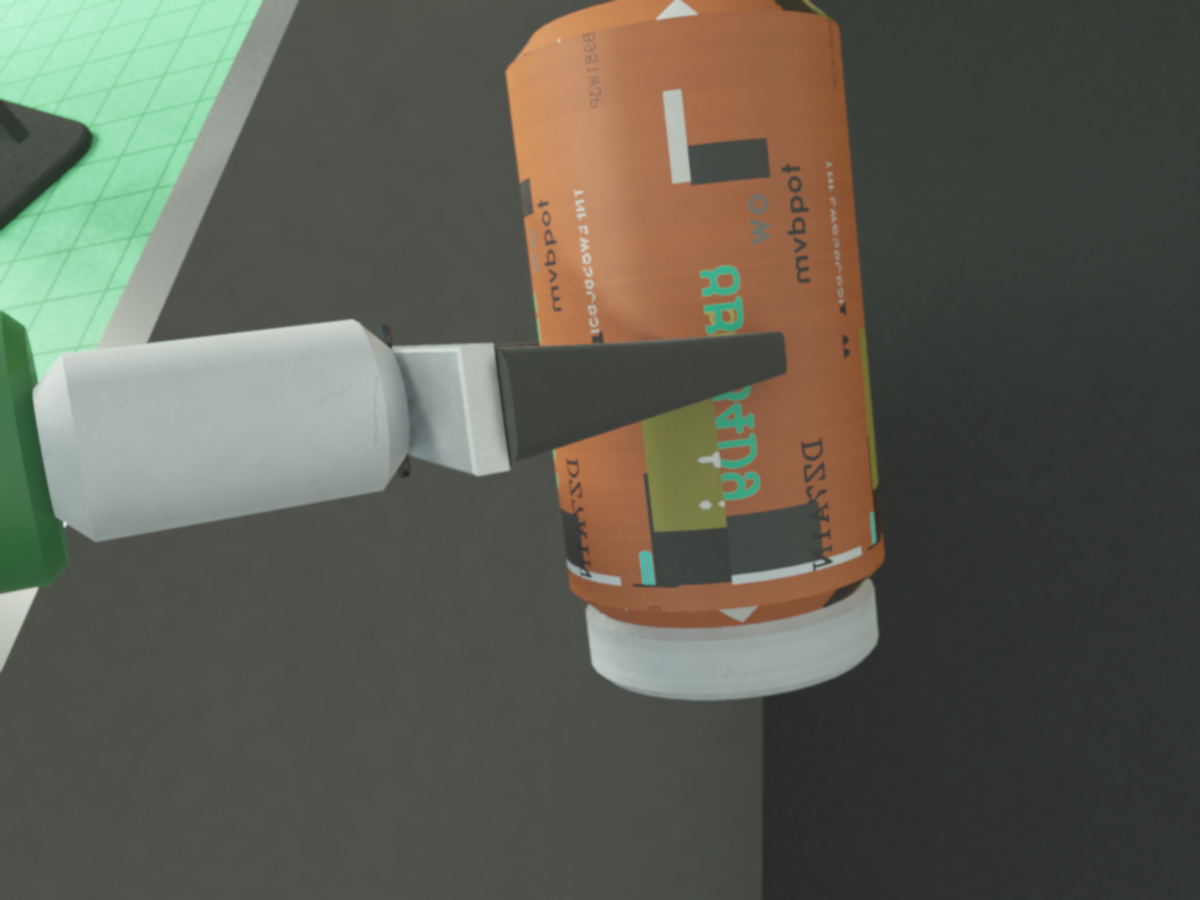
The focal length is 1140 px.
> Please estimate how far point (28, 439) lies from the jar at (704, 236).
roughly 120 mm
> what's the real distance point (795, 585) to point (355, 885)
288 mm or so.
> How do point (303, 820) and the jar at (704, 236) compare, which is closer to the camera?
The jar at (704, 236) is nearer the lens.
